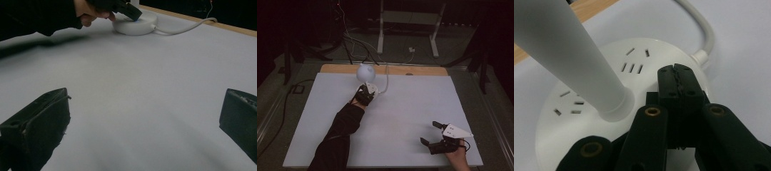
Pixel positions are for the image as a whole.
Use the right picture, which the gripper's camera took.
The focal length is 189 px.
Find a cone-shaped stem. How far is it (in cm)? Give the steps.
Pixel: (557, 37)
Edges: (535, 59), (574, 13)
Size in the image = √((574 - 535)² + (59 - 13)²) = 60 px
Real size ≈ 2.2 cm
Depth = focal length × real size / size in the image = 189 × 2.2 / 60 = 6.9 cm
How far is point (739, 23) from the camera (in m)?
0.171
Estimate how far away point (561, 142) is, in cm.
11.1
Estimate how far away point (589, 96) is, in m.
0.092
